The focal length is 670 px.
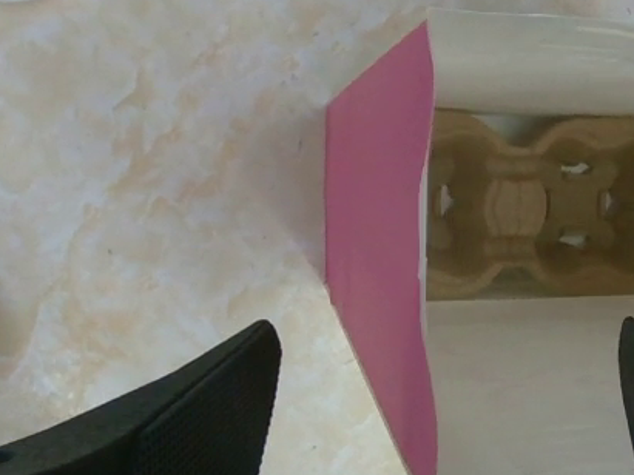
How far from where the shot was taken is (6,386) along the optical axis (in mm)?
405

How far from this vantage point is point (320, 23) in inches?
15.63

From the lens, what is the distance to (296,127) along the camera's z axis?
402 mm

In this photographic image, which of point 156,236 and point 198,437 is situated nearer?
point 198,437

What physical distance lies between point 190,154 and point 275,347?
10.51 inches

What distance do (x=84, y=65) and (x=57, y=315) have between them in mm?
138

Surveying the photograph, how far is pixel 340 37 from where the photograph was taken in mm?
398

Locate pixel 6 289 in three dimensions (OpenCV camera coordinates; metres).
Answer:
(-0.165, 0.028, 0.401)

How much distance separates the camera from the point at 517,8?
0.401 metres

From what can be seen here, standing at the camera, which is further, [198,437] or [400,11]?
[400,11]

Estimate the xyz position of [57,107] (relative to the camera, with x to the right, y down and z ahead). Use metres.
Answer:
(-0.136, -0.070, 0.393)

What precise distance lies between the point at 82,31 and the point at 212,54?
0.067 meters

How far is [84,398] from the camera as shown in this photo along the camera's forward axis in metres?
0.409

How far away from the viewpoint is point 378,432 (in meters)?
0.423

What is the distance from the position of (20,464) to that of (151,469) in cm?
1.7

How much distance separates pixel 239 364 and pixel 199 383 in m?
0.015

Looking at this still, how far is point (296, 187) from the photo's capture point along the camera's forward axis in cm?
40.5

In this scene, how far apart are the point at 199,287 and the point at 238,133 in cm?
9.2

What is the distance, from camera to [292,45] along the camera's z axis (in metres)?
0.397

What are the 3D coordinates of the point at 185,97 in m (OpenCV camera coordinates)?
(-0.071, -0.078, 0.396)
